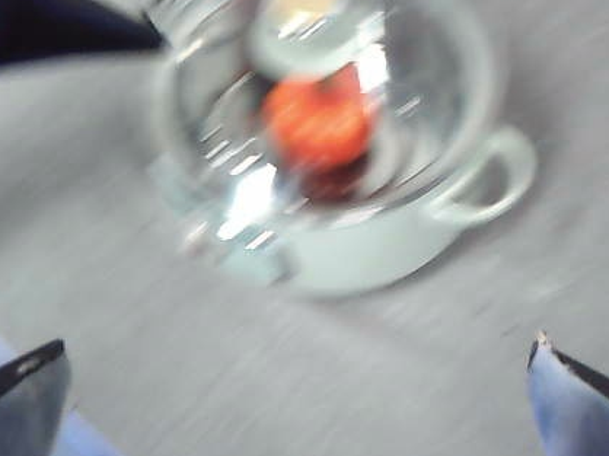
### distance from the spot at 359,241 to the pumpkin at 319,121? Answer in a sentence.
The actual distance between the spot at 359,241 and the pumpkin at 319,121 is close to 101 mm.

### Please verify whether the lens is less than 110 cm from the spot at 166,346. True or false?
True

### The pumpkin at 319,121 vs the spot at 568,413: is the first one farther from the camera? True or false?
True

